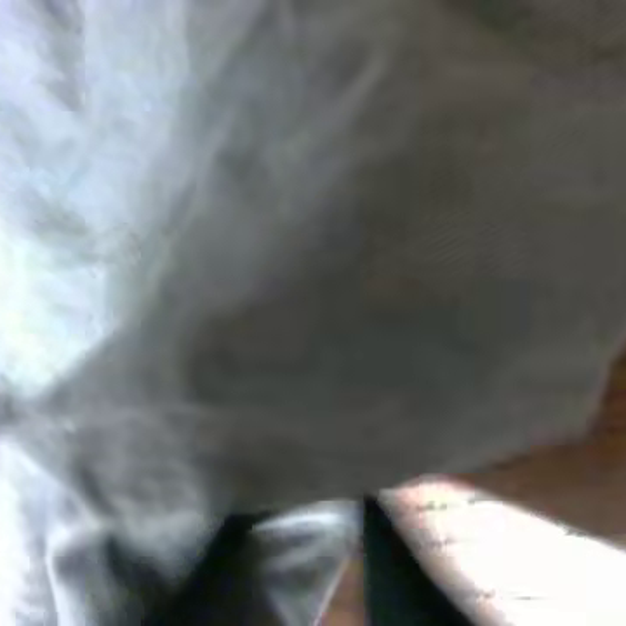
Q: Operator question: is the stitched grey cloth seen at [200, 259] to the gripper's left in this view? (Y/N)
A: Y.
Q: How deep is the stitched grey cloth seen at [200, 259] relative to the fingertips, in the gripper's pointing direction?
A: 3.2 centimeters.
